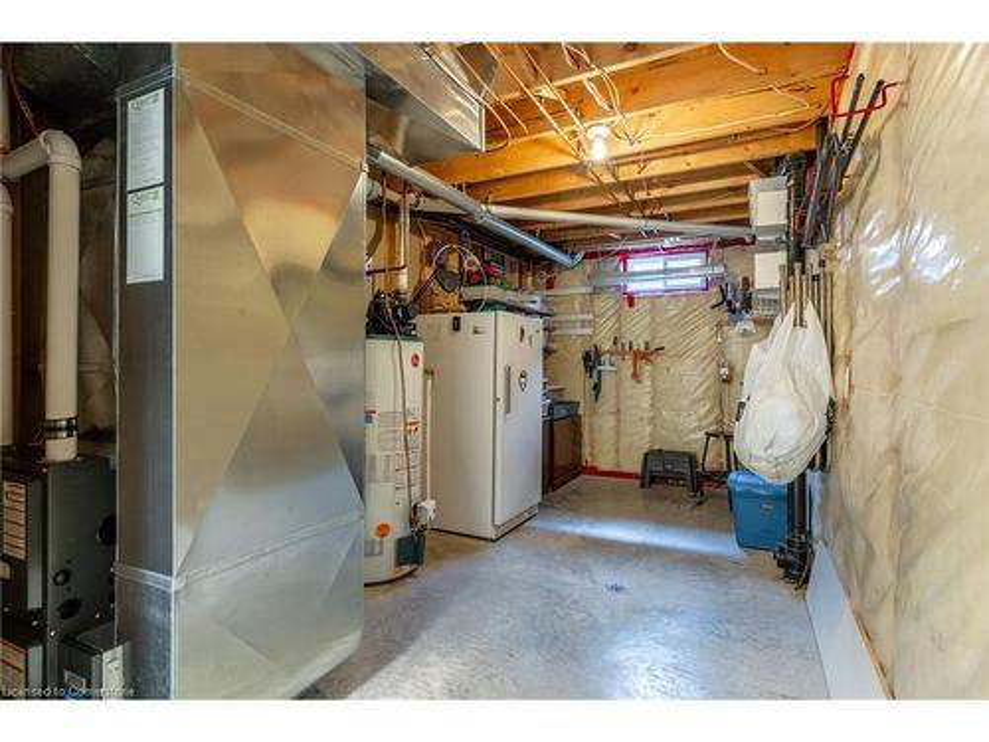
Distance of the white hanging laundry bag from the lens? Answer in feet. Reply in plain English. The camera is separated from the white hanging laundry bag by 7.5ft.
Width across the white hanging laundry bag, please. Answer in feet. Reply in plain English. The breadth of the white hanging laundry bag is about 1.1ft.
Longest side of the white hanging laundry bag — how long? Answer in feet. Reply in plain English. Measured end to end, the white hanging laundry bag is approximately 2.3ft.
